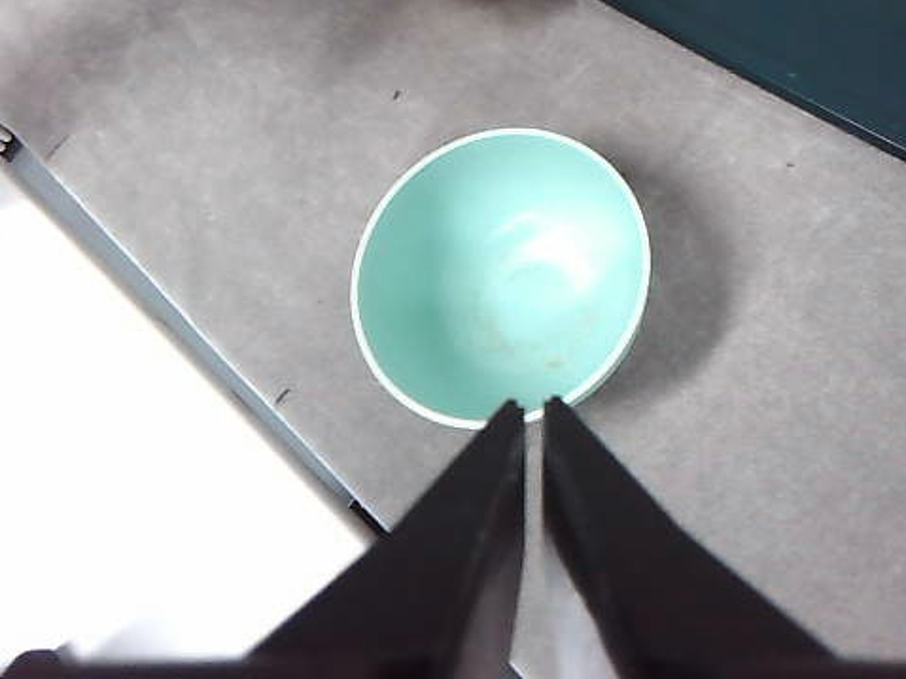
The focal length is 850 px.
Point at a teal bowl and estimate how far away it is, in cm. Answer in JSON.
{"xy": [500, 277], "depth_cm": 38.2}
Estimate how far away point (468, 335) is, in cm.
37.4
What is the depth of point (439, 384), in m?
0.340
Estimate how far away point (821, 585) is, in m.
0.305
